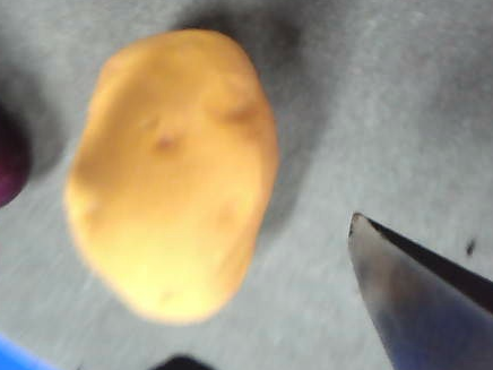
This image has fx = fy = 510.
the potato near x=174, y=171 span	89 mm
